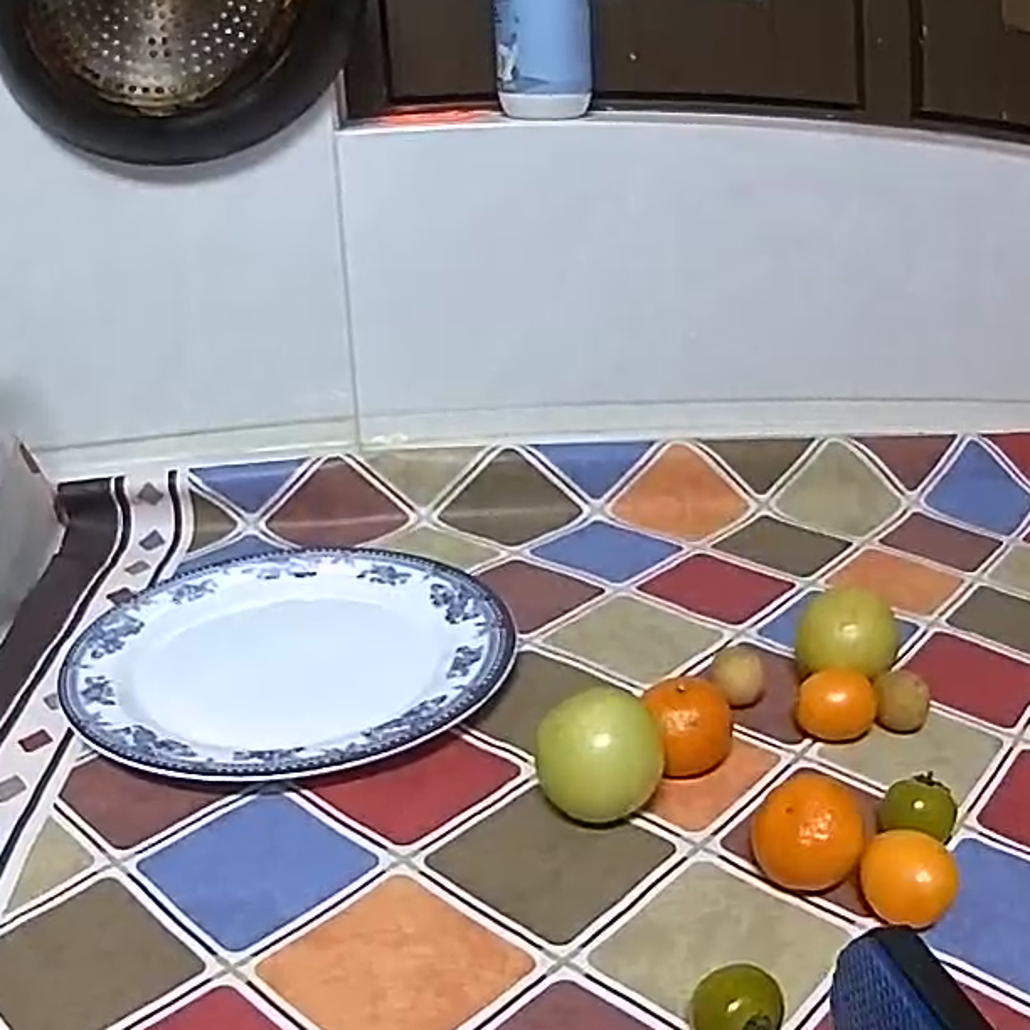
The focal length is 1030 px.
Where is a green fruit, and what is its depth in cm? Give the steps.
Pixel: (599, 744)
Edges: (598, 685), (598, 823)
Size in pixels = 823 - 685 = 138 px
Actual size: about 5.1 cm
Depth = focal length * actual size / size in pixels = 1030 * 5.1 / 138 = 38.1 cm
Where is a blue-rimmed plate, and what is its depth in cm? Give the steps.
Pixel: (271, 660)
Edges: (62, 699), (514, 628)
Size in pixels = sqrt((514 - 62)^2 + (699 - 628)^2) = 458 px
Actual size: about 21.9 cm
Depth = focal length * actual size / size in pixels = 1030 * 21.9 / 458 = 49.3 cm
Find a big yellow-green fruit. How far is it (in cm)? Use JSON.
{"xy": [842, 630], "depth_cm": 43.0}
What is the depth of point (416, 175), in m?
0.585
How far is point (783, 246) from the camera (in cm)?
60.6
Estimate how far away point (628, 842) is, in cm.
37.4
